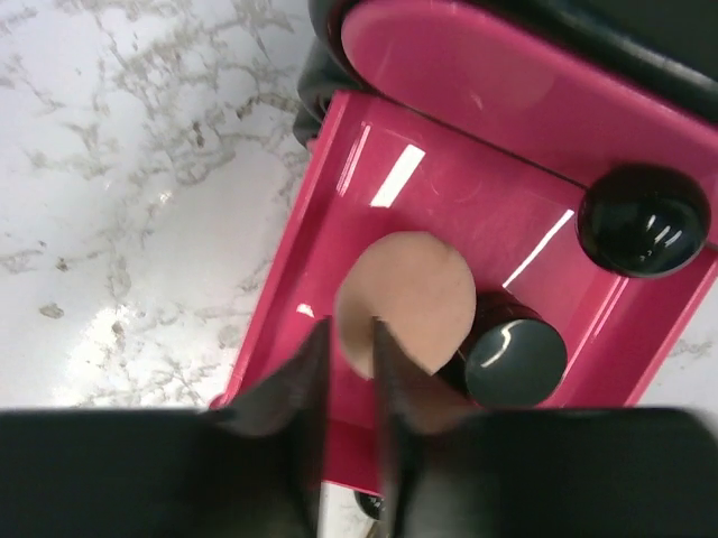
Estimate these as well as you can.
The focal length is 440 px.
Which direction and how far sideways to align the fingertips with the round black knob near <644, 215>? No need to be exact. right by 7 cm
